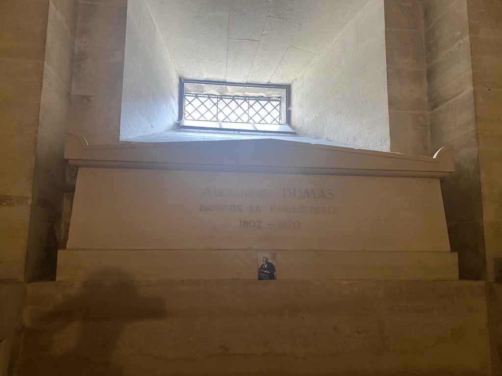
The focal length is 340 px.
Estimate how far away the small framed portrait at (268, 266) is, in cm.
201.0
